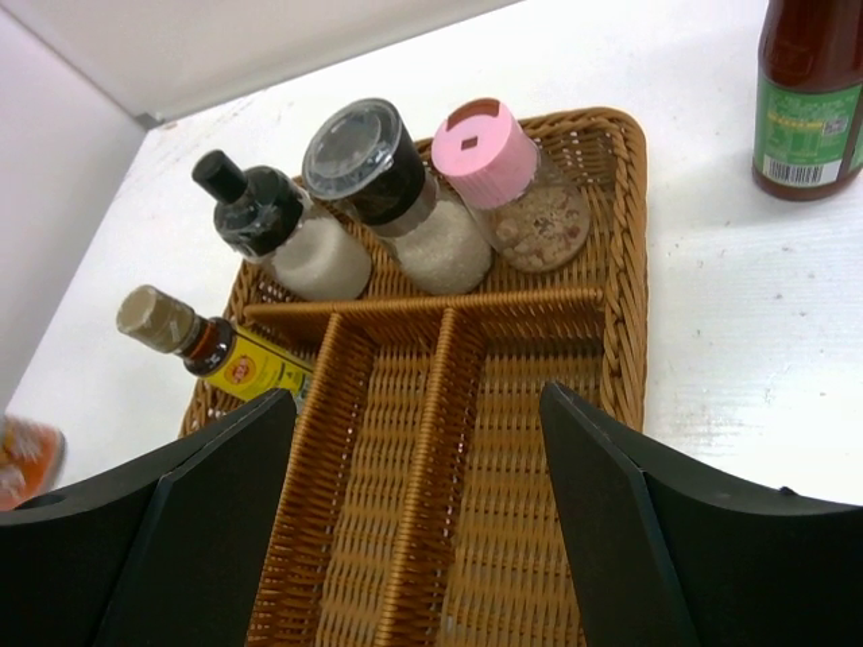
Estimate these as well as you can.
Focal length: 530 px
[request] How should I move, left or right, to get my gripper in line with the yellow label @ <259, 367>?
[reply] left
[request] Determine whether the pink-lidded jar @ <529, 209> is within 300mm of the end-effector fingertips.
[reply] Yes.
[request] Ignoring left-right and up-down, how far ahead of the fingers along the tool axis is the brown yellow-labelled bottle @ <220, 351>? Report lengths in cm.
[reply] 10.0
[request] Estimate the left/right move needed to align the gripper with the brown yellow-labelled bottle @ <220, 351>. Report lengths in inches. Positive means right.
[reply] -4.5
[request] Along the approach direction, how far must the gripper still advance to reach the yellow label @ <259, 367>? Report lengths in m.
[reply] 0.106
